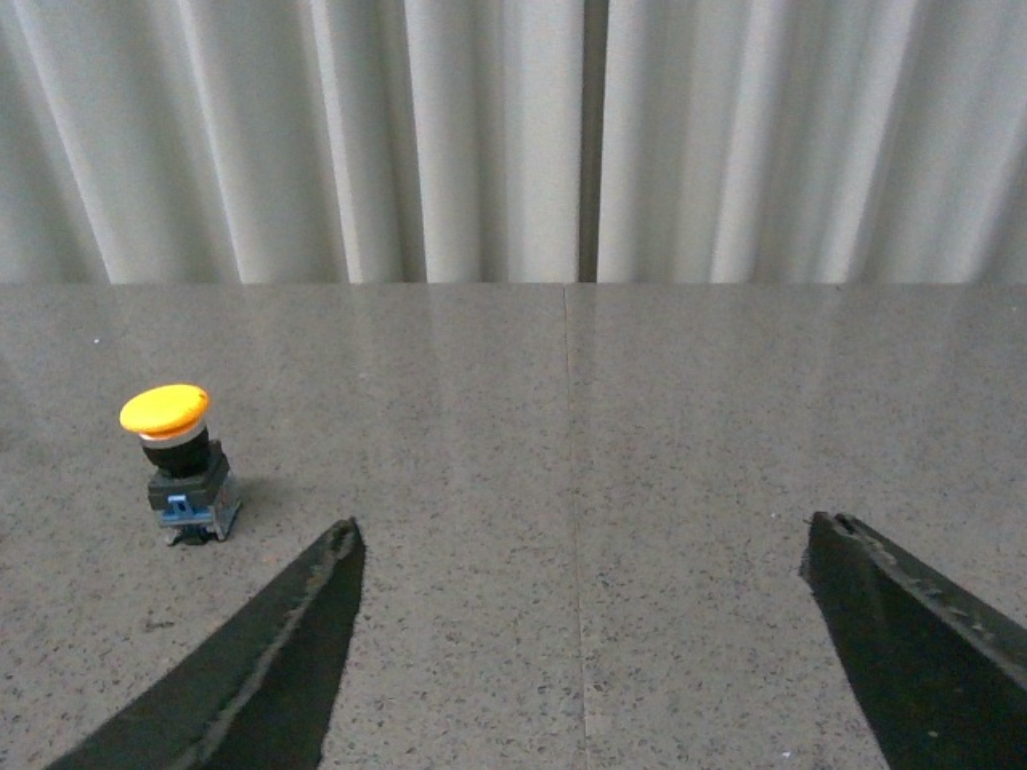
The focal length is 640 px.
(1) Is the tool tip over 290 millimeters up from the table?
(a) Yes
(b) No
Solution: b
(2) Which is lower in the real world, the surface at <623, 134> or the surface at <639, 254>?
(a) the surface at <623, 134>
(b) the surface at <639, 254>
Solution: b
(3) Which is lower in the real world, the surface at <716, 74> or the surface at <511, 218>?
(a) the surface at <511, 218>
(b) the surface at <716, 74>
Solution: a
